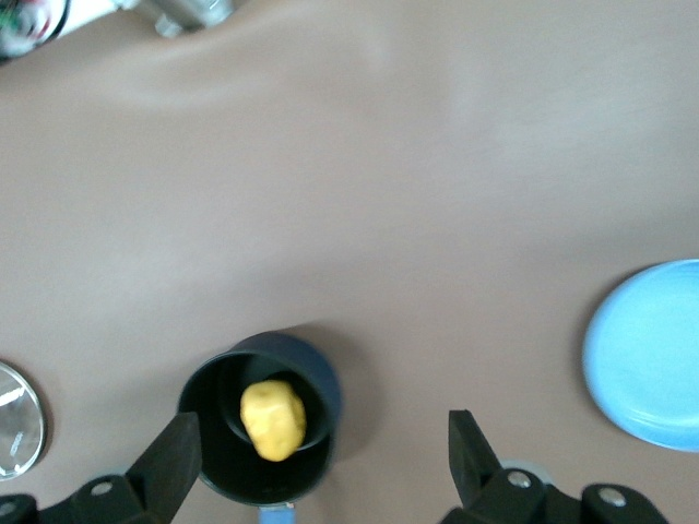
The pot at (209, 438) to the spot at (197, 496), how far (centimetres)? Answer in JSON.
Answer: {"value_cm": 14.0}
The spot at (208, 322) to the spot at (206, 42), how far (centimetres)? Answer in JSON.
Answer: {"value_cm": 32.8}
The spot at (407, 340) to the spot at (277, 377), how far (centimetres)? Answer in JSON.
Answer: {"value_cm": 16.2}
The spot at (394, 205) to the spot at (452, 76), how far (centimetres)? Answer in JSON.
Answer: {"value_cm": 14.7}
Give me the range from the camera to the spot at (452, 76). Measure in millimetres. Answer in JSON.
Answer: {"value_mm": 442}
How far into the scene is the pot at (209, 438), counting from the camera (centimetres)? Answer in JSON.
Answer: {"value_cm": 47.9}
